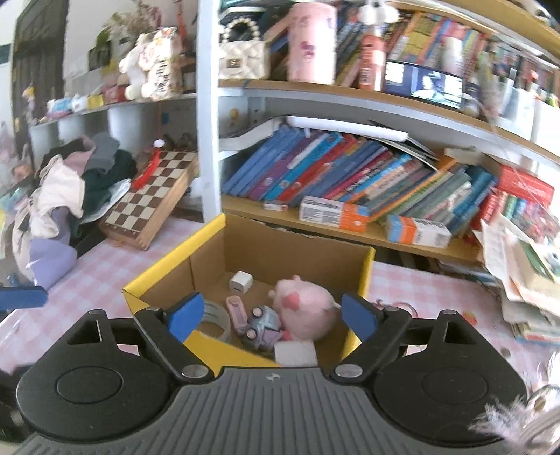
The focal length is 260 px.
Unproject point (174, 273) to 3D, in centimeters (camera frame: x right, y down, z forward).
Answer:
(-12.6, 5.2, 32.2)

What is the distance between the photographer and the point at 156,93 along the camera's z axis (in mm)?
475

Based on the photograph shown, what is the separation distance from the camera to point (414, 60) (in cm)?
37.5

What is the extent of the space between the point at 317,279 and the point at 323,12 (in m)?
0.458

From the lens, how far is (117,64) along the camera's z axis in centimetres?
77.8

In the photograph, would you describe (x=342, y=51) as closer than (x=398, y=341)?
No

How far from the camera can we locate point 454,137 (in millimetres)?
516

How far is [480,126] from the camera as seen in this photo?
13.17 inches

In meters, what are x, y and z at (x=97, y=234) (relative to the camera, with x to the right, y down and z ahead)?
(-0.408, 0.002, 0.516)

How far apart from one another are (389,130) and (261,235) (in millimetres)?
280

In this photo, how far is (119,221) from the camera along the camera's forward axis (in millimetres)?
504

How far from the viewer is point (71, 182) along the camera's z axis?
0.462 meters

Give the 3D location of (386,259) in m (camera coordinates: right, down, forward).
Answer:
(0.269, 0.060, 0.567)

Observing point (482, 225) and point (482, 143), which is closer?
point (482, 225)

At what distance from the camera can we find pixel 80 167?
1.696 feet

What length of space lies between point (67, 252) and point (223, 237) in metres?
0.325

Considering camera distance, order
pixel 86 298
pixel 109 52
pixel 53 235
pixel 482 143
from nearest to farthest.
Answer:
pixel 86 298
pixel 53 235
pixel 482 143
pixel 109 52

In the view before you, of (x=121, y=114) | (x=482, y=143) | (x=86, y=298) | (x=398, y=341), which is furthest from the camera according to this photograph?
(x=121, y=114)

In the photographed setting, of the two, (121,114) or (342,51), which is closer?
(342,51)

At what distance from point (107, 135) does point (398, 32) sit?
30.87 inches

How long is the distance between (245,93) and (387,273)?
52.2 centimetres

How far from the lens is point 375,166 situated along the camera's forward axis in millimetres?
511

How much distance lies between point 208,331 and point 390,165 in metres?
0.466
